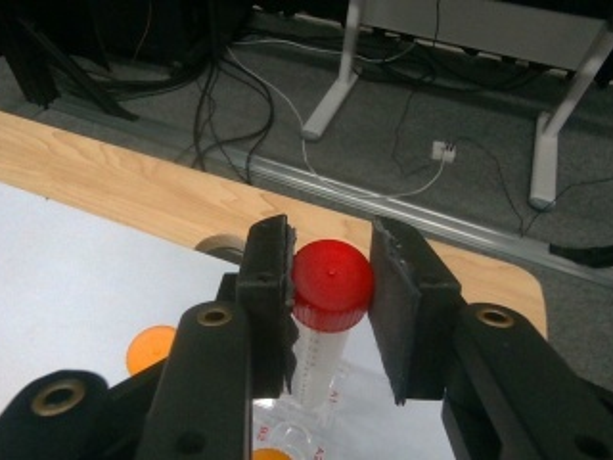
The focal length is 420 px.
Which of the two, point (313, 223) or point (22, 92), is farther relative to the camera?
point (22, 92)

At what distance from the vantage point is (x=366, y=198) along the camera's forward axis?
125.1 cm

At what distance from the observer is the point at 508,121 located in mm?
1554

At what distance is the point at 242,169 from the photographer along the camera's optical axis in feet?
4.246

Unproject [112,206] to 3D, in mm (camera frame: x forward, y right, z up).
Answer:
(362, -173, 21)

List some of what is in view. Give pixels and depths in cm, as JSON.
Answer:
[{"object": "red-capped tube", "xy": [328, 317], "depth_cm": 9.5}]

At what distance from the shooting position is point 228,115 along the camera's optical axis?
57.88 inches

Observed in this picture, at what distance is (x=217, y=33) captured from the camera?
1524 millimetres

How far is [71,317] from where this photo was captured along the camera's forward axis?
269 millimetres

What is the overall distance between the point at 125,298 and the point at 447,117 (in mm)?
1487

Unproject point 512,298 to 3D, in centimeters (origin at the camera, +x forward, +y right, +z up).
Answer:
(33.0, 16.0, -5.3)

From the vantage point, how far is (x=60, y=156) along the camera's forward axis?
1.307ft

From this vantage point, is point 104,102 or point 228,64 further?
point 228,64

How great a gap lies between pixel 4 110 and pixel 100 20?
1.574 ft

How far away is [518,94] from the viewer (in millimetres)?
1672

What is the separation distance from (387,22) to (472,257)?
133.1 centimetres

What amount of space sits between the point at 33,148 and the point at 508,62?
1.939 m
